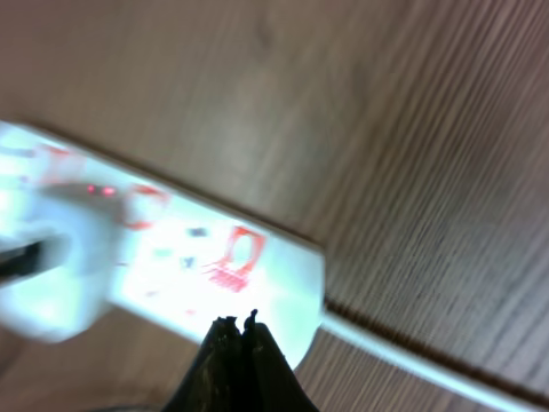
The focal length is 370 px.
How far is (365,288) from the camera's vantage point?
202mm

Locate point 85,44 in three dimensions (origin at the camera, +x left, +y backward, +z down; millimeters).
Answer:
(107, -200, -91)

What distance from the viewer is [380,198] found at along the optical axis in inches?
7.62

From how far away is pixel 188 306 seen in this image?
192mm

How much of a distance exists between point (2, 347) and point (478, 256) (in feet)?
0.988

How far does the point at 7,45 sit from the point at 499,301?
30.5 centimetres

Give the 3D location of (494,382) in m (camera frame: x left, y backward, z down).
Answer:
(-0.114, -0.200, 0.092)

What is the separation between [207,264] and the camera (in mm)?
184

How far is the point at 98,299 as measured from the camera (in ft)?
0.584

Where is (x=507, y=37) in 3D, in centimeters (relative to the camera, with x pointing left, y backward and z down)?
(-10.5, -17.4, -7.6)

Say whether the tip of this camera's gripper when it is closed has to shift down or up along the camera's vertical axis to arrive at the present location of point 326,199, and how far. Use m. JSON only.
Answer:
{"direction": "up", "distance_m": 0.038}

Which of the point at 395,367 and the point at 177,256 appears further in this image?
the point at 395,367

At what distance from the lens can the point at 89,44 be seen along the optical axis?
0.200m

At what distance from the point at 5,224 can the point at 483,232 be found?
0.832ft

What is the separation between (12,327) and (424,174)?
10.81 inches

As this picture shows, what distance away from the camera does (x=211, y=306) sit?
0.624 feet

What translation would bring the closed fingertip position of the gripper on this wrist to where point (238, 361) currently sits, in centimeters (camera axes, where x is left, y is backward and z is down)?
(0.0, 2.2, -0.4)

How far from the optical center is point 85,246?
0.157m

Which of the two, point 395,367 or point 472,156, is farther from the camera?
point 395,367

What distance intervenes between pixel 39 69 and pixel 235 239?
6.06 inches

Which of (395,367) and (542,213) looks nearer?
(542,213)

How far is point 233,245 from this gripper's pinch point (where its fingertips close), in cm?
9.0

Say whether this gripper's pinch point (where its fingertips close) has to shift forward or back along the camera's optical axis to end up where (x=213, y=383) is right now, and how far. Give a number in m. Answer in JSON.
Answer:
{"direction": "back", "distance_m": 0.033}

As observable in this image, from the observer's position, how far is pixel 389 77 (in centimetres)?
18.3

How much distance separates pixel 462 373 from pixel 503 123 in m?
0.129
